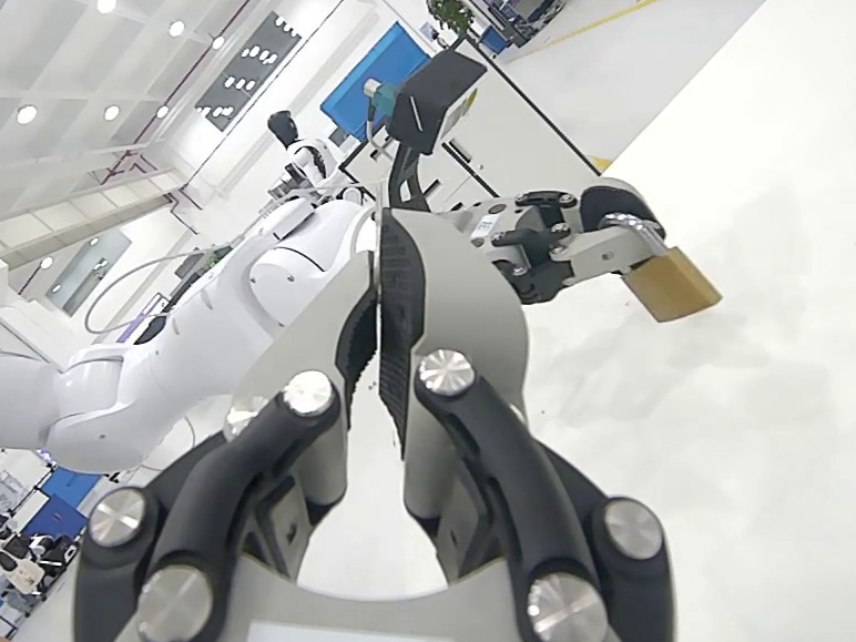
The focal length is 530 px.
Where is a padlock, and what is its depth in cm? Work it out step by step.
Position in the image: (672, 286)
Opposite edges: (647, 310), (696, 267)
Size in pixels = √((696 − 647)² + (310 − 267)²) = 65 px
True size ≈ 3.6 cm
Depth = focal length × true size / size in pixels = 530 × 3.6 / 65 = 29.4 cm
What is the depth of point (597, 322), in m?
0.387
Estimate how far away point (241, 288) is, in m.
0.404
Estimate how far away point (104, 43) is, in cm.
500.9
